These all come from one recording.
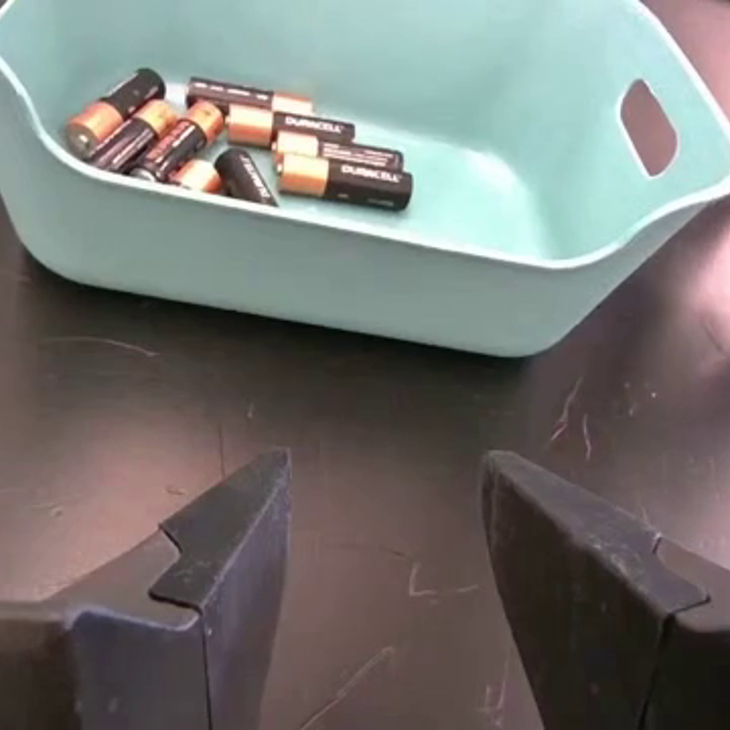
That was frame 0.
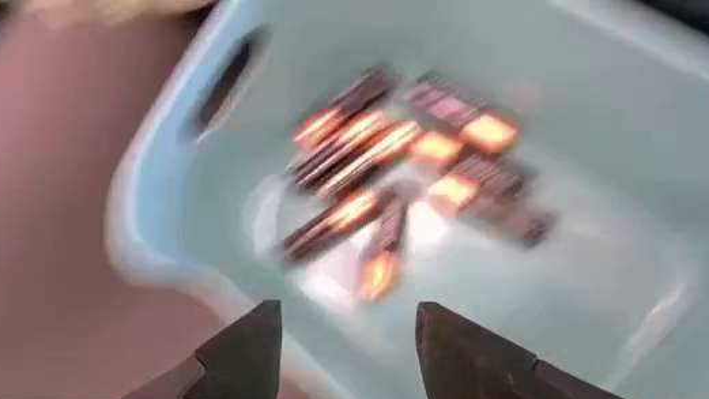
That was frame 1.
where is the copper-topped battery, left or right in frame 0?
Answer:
Left.
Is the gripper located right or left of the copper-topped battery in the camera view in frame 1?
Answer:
Left.
